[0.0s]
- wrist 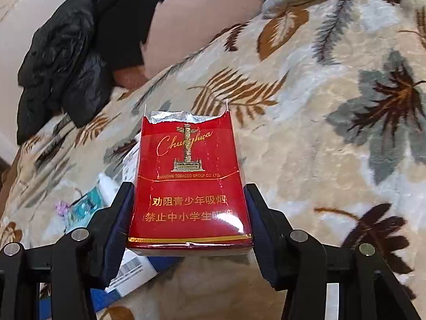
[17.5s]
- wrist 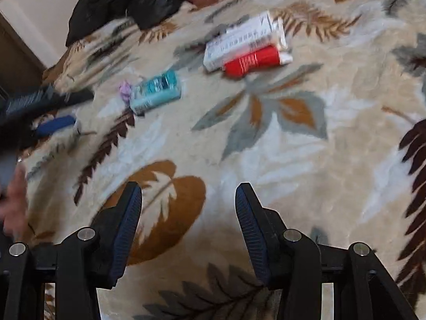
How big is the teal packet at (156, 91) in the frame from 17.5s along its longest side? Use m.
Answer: Roughly 0.076 metres.
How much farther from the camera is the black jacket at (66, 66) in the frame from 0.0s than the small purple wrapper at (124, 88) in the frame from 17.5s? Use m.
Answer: 0.182 metres.
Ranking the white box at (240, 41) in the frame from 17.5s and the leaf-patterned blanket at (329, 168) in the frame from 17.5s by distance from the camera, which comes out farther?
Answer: The white box.
